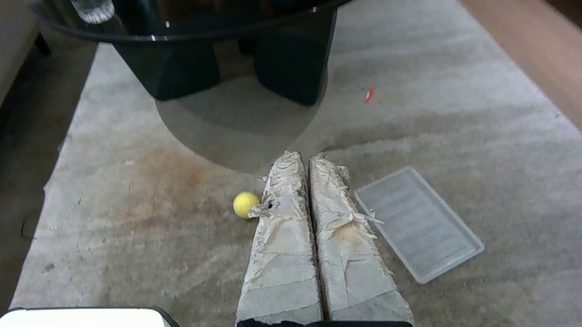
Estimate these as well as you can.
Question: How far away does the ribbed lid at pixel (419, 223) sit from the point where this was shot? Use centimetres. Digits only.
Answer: 80.1

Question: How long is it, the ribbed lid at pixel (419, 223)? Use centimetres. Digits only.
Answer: 27.3

